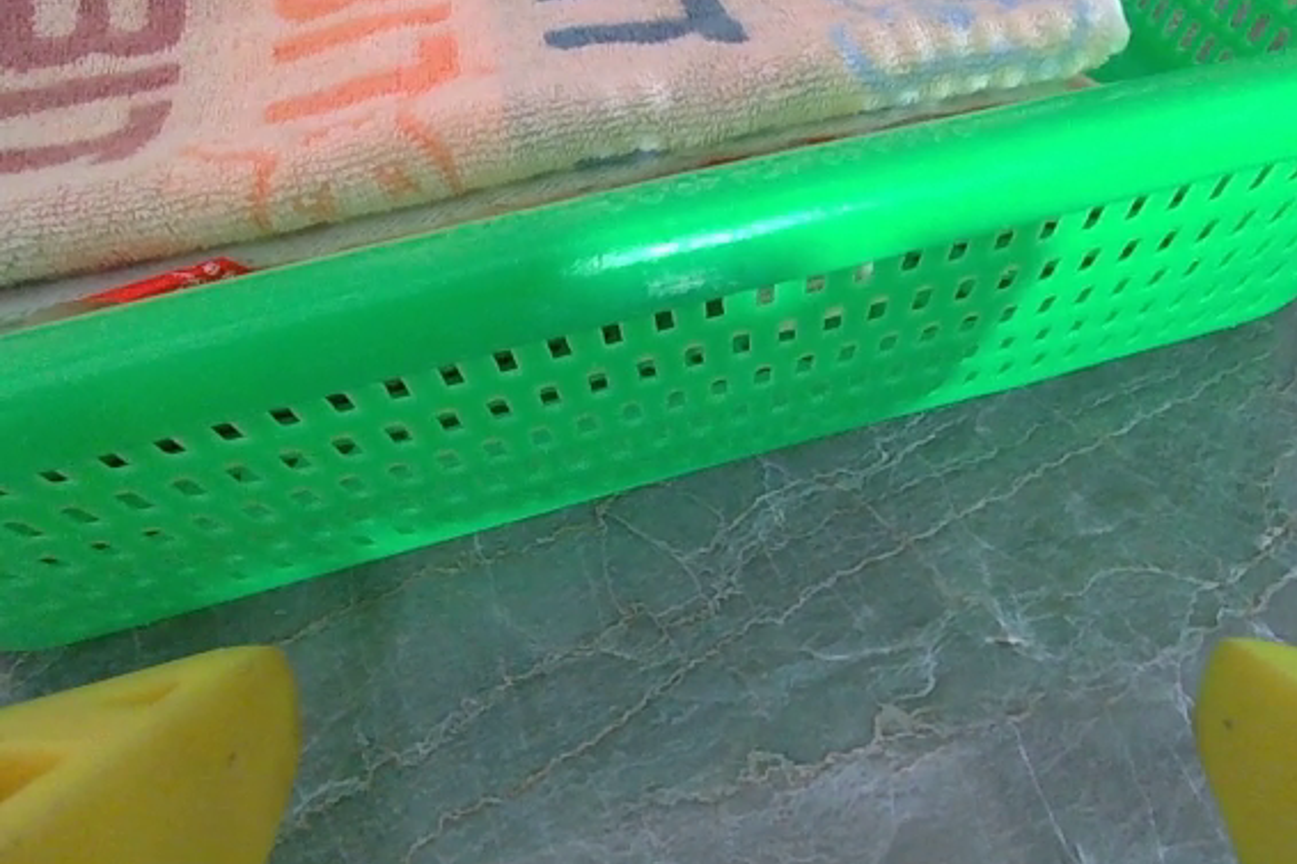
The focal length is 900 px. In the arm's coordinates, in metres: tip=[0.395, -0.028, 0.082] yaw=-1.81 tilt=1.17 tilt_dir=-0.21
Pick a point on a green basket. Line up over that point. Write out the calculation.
Green basket: at (688, 381)
Spot straight below the gripper: (772, 839)
Gap right in the image ≈ -0.011 m
Gap up in the image ≈ 0.053 m
Image right, in the arm's axes = (cos(yaw), sin(yaw)) = (cos(-1.81), sin(-1.81)) = (-0.237, -0.972)
Image up, in the arm's axes = (-sin(yaw), cos(yaw)) = (0.972, -0.237)
Move = gap right · image right + gap up · image up = -0.011 · (-0.237, -0.972) + 0.053 · (0.972, -0.237) = (0.054, -0.002) m
New position = tip + move = (0.395, -0.028) + (0.054, -0.002) = (0.449, -0.030) m
Length of the move = √(0.054² + (-0.002)²) = 0.054 m
Already lined up (within 0.02 m)? 0.054 ≥ 0.02, so no
